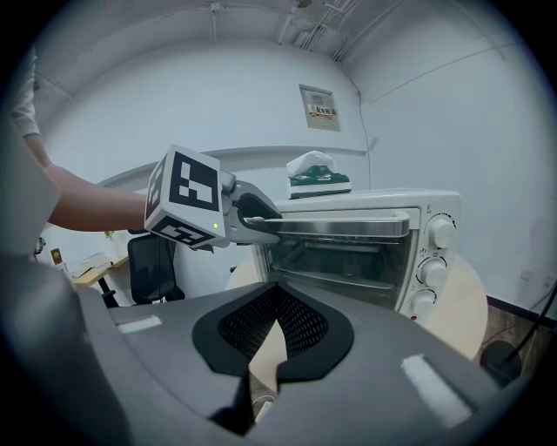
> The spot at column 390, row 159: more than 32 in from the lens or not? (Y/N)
Y.
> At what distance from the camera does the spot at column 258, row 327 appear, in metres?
Roughly 0.08 m.
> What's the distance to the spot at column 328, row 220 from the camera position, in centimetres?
Roughly 17 cm.
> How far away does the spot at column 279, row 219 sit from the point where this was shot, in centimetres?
Roughly 22 cm.
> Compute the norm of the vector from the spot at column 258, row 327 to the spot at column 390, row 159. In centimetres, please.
Roughly 178 cm.
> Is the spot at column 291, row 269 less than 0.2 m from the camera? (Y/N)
N.
